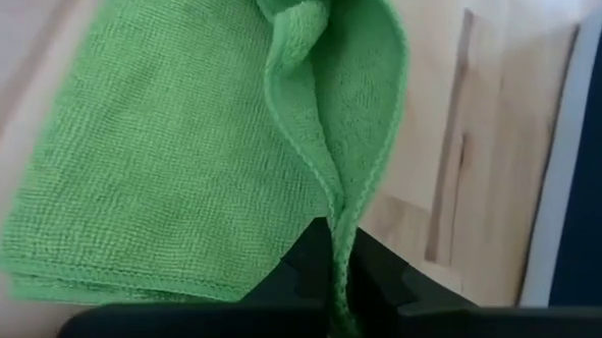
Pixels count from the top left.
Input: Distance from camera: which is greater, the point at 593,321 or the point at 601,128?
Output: The point at 601,128
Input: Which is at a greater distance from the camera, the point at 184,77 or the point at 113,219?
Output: The point at 184,77
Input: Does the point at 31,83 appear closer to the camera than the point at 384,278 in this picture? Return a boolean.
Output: False
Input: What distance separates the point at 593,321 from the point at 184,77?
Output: 16 cm
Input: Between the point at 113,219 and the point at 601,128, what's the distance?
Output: 31 cm
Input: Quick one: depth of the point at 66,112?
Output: 14 cm
